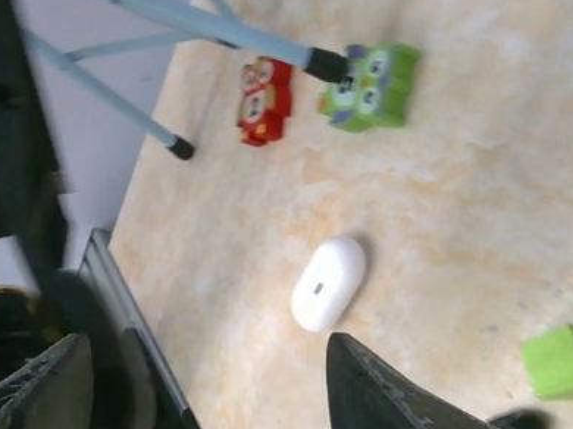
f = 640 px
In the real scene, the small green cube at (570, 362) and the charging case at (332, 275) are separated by 6.3 in, point to point.
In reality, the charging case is 1.4 in wide.
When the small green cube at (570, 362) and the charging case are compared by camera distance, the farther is the charging case.
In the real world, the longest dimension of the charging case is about 2.6 in.
